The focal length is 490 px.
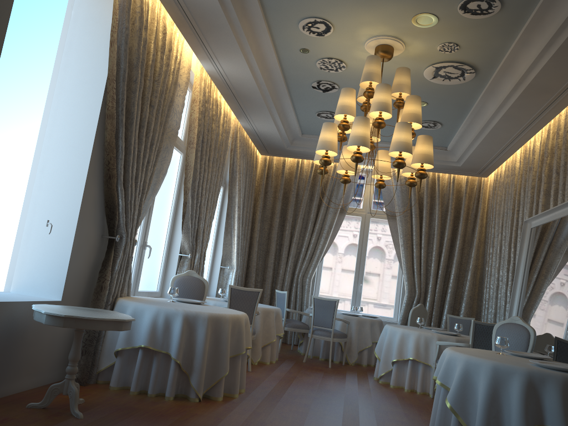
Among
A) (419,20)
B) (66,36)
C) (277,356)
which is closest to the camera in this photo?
(66,36)

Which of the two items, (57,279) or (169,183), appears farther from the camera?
(169,183)

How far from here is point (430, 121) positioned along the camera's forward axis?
27.6 ft

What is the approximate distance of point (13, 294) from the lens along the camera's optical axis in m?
4.50

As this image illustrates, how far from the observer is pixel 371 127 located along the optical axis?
6.35m

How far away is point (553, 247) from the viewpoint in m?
6.09

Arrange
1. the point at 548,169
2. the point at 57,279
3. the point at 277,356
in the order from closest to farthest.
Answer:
the point at 57,279 → the point at 548,169 → the point at 277,356

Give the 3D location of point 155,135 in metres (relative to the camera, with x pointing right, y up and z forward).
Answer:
(-1.50, 0.91, 5.75)

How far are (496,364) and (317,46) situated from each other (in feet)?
14.3

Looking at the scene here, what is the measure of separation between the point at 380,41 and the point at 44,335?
16.0ft

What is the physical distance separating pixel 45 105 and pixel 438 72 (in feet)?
15.9

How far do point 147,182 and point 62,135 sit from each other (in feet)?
3.53

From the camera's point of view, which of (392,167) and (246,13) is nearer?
(246,13)

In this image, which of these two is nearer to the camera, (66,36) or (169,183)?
(66,36)

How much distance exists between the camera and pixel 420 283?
1021 centimetres

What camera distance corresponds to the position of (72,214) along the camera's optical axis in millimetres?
4719

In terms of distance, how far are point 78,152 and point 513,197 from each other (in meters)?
7.32

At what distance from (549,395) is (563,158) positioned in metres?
4.03

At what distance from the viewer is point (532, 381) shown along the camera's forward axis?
3824mm

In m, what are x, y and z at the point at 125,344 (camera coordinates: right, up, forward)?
(-1.52, -1.26, 4.71)

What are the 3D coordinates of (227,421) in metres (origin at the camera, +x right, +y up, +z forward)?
(-0.48, -1.77, 4.17)

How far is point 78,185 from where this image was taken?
15.6 ft

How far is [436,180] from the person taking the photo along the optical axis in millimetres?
10648
